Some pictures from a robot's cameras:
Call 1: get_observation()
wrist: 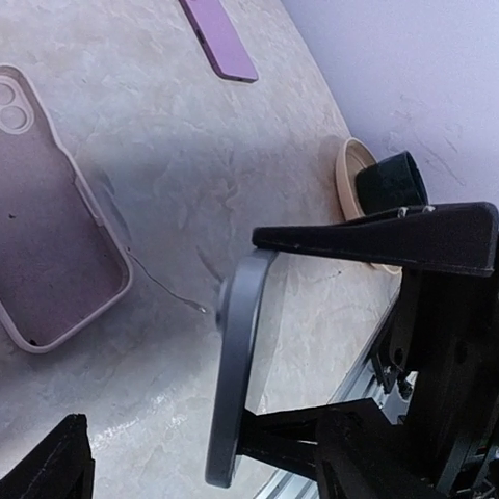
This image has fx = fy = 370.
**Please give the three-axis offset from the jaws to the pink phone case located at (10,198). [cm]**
Left 9.8 cm, up 3.6 cm and forward 10.4 cm

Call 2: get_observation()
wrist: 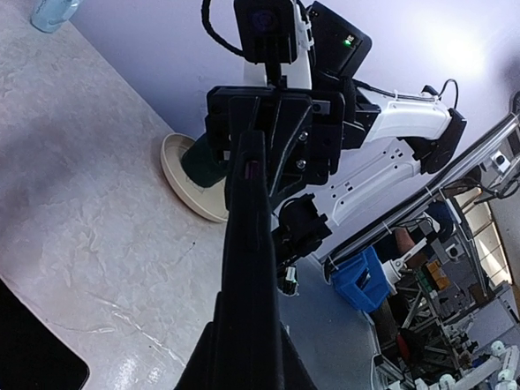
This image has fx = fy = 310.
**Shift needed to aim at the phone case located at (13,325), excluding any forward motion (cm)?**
Left 17.5 cm and down 9.3 cm

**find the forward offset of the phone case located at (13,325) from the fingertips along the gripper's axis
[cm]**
4.9 cm

